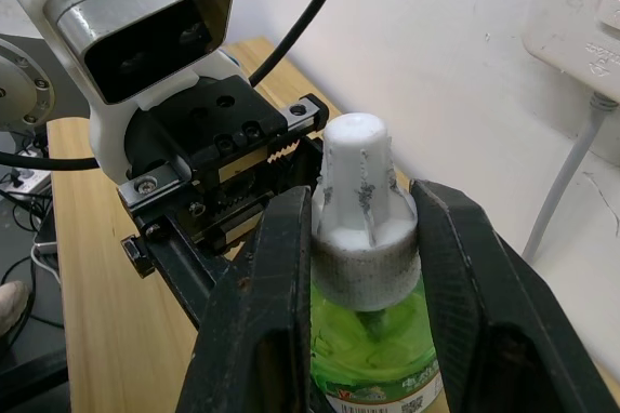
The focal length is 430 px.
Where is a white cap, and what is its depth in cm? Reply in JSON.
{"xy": [365, 258], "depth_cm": 8.8}
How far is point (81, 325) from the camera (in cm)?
28.6
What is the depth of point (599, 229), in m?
0.25
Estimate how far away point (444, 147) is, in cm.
36.7
